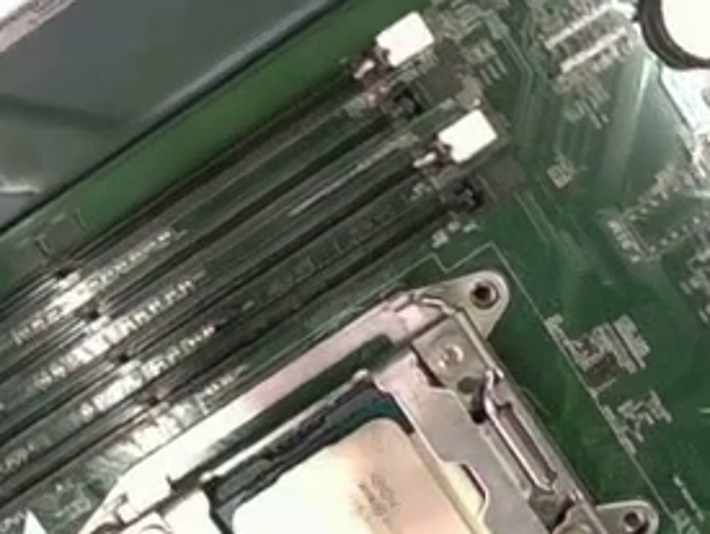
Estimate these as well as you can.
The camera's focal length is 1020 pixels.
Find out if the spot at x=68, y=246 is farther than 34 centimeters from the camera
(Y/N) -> N
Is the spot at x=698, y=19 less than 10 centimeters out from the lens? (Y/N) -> N
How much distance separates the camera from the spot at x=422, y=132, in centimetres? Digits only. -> 19.9
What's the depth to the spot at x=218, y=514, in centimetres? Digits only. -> 20.5
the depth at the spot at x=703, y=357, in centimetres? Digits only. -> 21.0
